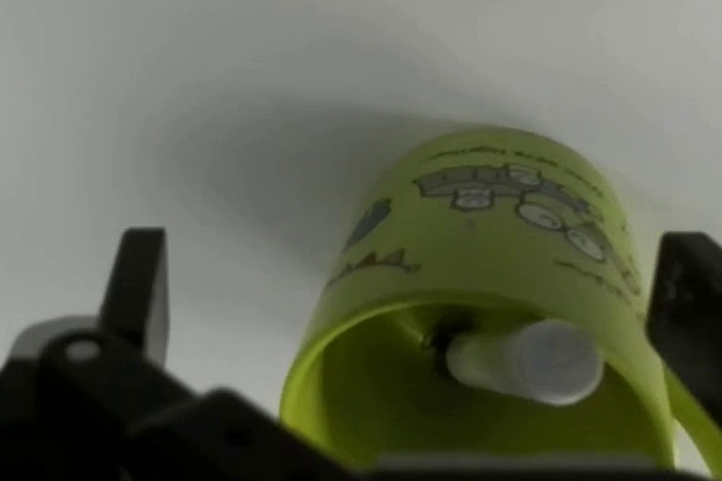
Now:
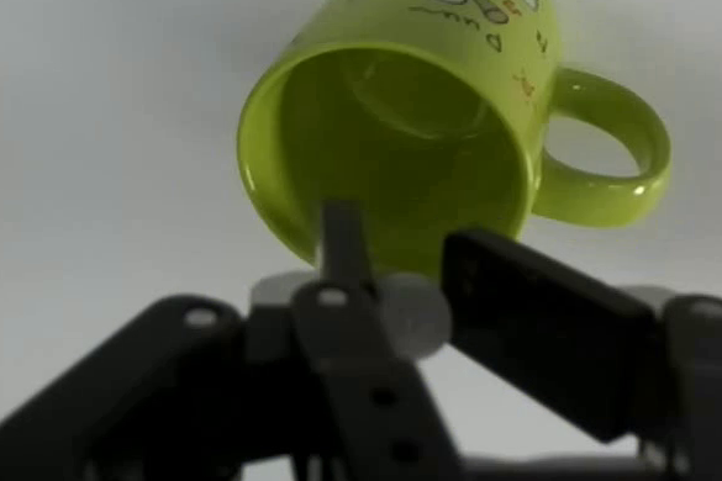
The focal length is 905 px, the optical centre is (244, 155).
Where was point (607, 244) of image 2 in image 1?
out of view
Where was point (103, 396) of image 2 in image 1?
on the gripper
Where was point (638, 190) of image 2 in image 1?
out of view
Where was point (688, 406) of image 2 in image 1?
on the gripper
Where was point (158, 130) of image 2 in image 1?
out of view
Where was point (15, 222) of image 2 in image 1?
out of view
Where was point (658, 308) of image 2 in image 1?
on the gripper
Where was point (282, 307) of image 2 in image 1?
on the gripper
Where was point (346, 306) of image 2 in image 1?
on the gripper
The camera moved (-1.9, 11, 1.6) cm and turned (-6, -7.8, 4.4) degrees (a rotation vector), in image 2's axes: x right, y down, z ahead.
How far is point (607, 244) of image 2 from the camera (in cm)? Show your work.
Match in image 1: out of view, so can't triangulate
Depth: about 35.9 cm
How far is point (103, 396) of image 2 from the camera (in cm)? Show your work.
Match in image 1: it moves with the camera, so can't triangulate
Depth: about 10.5 cm
